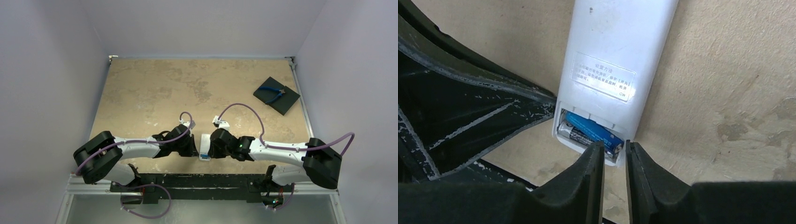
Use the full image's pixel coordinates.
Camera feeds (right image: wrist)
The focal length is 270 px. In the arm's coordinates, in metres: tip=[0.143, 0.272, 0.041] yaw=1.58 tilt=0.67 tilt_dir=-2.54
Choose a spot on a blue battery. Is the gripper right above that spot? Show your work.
Blue battery: pixel (596, 132)
Spot straight below the gripper: (624, 136)
Error right in the image ≈ -0.018 m
Error up in the image ≈ 0.000 m
Image right, in the arm's axes = (cos(yaw), sin(yaw)) = (cos(1.58), sin(1.58)) = (-0.009, 1.000)
Image up, in the arm's axes = (-sin(yaw), cos(yaw)) = (-1.000, -0.009)
Move = error right × image right + error up × image up = -0.018 × (-0.009, 1.000) + 0.000 × (-1.000, -0.009) = (0.000, -0.018) m
Target = tip + move = (0.143, 0.272) + (0.000, -0.018) = (0.143, 0.254) m
Distance to move = √(0.000² + (-0.018)²) = 0.018 m
Lined up (within 0.02 m)? 0.018 < 0.02, so yes
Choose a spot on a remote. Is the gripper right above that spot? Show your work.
Remote: pixel (624, 39)
Spot straight below the gripper: (624, 136)
Error right in the image ≈ 0.001 m
Error up in the image ≈ 0.057 m
Image right, in the arm's axes = (cos(yaw), sin(yaw)) = (cos(1.58), sin(1.58)) = (-0.009, 1.000)
Image up, in the arm's axes = (-sin(yaw), cos(yaw)) = (-1.000, -0.009)
Move = error right × image right + error up × image up = 0.001 × (-0.009, 1.000) + 0.057 × (-1.000, -0.009) = (-0.057, 0.000) m
Target = tip + move = (0.143, 0.272) + (-0.057, 0.000) = (0.086, 0.272) m
Distance to move = √((-0.057)² + 0.000²) = 0.057 m
Lined up (within 0.02 m)? 0.057 ≥ 0.02, so no
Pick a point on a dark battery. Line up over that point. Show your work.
Dark battery: pixel (570, 130)
Spot straight below the gripper: (624, 136)
Error right in the image ≈ -0.039 m
Error up in the image ≈ -0.003 m
Image right, in the arm's axes = (cos(yaw), sin(yaw)) = (cos(1.58), sin(1.58)) = (-0.009, 1.000)
Image up, in the arm's axes = (-sin(yaw), cos(yaw)) = (-1.000, -0.009)
Move = error right × image right + error up × image up = -0.039 × (-0.009, 1.000) + (-0.003) × (-1.000, -0.009) = (0.003, -0.039) m
Target = tip + move = (0.143, 0.272) + (0.003, -0.039) = (0.146, 0.233) m
Distance to move = √(0.003² + (-0.039)²) = 0.039 m
Lined up already (within 0.02 m)? 0.039 ≥ 0.02, so no
